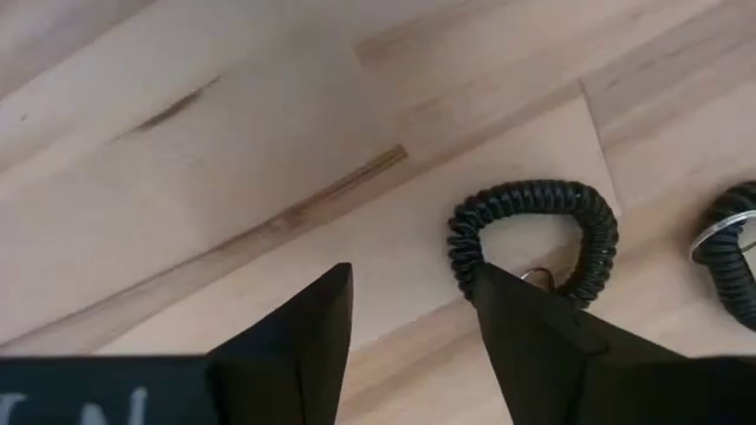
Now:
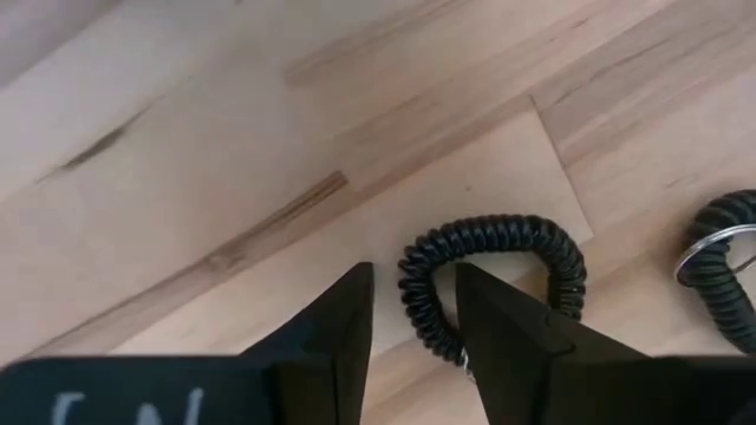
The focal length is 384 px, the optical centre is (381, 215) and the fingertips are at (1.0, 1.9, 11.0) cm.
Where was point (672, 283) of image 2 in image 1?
[686, 261]
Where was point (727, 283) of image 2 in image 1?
[735, 261]
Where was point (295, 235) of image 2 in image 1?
[356, 201]
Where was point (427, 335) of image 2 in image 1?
[469, 289]
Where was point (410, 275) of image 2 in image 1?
[458, 233]
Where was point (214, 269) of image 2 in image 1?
[275, 232]
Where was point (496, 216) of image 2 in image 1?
[543, 181]
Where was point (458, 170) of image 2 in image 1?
[509, 148]
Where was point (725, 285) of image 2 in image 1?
[734, 262]
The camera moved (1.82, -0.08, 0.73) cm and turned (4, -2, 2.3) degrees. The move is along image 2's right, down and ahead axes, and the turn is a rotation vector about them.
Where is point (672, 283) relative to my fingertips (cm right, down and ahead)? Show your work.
Same point in image 1: (686, 261)
Lens distortion: small
Without the rotation = (686, 261) rotated by (-4, 2, -2.3) degrees = (714, 277)
Disparity in x = 714 - 672 = 42 px
Pixels from centre = 714 - 381 = 333 px
Depth = (focal length * move right - pixels from centre * move ahead) / disparity = (384 * 1.82 - 333 * 0.73) / 42 = (698.88 - 243.09) / 42 = 455.79 / 42 = 10.9 cm
Right of the camera ≈ 8.4 cm
Down from the camera ≈ 2.0 cm
From the fingertips = (right, down, depth) - fingertips = (8.4, 2.0, 10.9) - (1.0, 1.9, 11.0) = (7.4, 0.1, -0.1) cm
If I closed now, would that point be between the fingertips? no
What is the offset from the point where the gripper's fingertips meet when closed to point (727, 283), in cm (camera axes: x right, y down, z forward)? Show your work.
Same point in image 1: (735, 261)
Lens distortion: small
Without the rotation = (735, 261) rotated by (-4, 2, -2.3) degrees = (767, 275)
Disparity in x = 767 - 727 = 40 px
Pixels from centre = 767 - 381 = 386 px
Depth = (focal length * move right - pixels from centre * move ahead) / disparity = (384 * 1.82 - 386 * 0.73) / 40 = (698.88 - 281.78) / 40 = 417.1 / 40 = 10.4 cm
Right of the camera = (x - centre x) * depth / focal length = (727 - 381) * 10.4 / 384 = 9.4 cm
Down from the camera = (y - centre y) * depth / focal length = (283 - 215) * 10.4 / 384 = 1.8 cm
From the fingertips = (right, down, depth) - fingertips = (9.4, 1.8, 10.4) - (1.0, 1.9, 11.0) = (8.4, -0.1, -0.6) cm
If I closed now, would that point be between the fingertips? no
